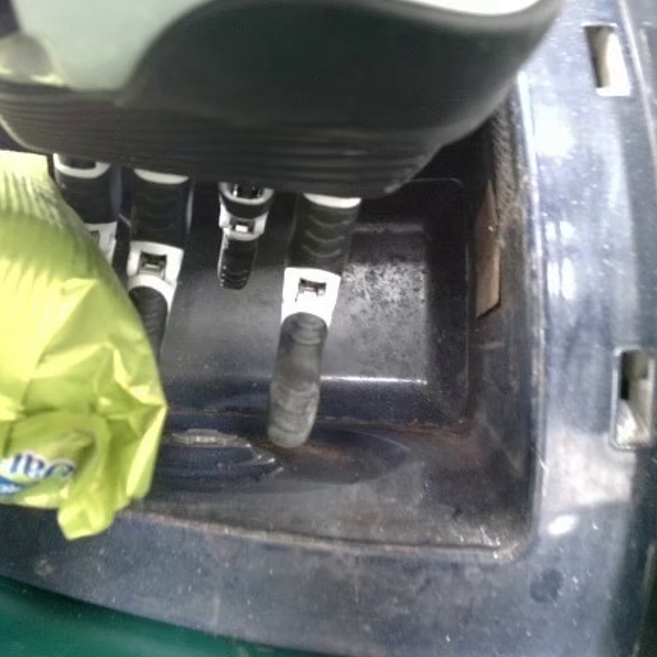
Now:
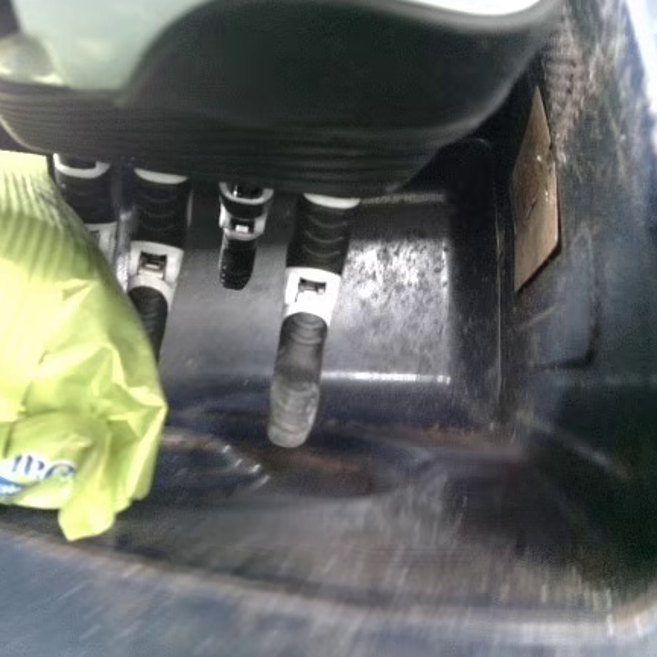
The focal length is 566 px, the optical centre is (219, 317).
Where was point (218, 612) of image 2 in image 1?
[279, 549]
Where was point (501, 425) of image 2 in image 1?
[467, 420]
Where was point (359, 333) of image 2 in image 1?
[351, 343]
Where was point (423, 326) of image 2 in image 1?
[404, 336]
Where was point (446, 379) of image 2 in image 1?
[423, 381]
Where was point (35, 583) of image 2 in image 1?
[163, 542]
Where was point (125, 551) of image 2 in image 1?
[219, 518]
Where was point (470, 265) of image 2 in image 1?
[444, 286]
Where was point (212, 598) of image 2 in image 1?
[276, 541]
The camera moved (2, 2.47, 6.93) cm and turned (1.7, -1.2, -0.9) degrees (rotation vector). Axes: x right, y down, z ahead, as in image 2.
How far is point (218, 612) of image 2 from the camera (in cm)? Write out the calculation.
Match in image 1: (279, 549)
Lens distortion: too large to triangulate
Depth: about 8.6 cm
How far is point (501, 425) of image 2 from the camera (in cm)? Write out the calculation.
Match in image 1: (467, 420)
Lens distortion: too large to triangulate
Depth: about 29.4 cm
